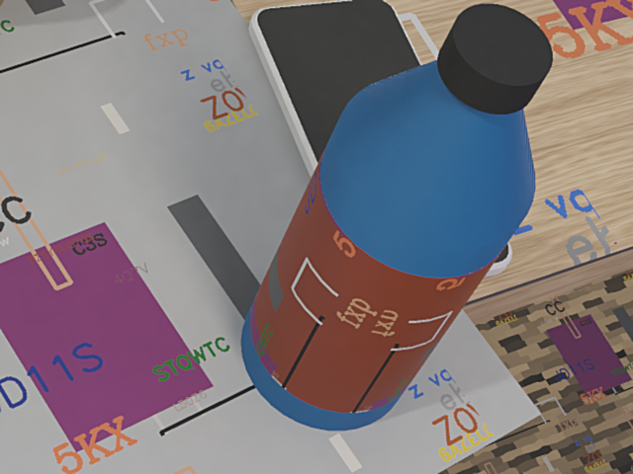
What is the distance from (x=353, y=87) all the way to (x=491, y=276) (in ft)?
0.327

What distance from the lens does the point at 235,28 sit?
633 millimetres

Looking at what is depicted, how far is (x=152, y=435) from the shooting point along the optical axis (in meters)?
0.516

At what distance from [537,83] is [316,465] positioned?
18.3 cm

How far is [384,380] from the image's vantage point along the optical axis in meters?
0.509

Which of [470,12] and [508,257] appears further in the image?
[508,257]

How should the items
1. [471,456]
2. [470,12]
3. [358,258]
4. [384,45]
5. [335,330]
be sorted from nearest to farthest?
1. [470,12]
2. [358,258]
3. [335,330]
4. [384,45]
5. [471,456]

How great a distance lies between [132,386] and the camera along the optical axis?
20.65 inches

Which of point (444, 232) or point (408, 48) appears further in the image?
point (408, 48)

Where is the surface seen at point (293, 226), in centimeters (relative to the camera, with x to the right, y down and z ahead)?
(-0.8, -0.3, 48.9)

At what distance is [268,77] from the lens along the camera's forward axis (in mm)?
621

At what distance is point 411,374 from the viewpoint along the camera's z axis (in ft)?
1.703

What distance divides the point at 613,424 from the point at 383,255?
1202 millimetres

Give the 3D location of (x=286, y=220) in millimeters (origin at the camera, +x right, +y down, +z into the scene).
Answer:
(-12, -6, 584)

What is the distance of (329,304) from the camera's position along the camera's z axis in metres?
0.477

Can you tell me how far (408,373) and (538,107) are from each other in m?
0.190

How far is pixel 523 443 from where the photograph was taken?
1.548 meters
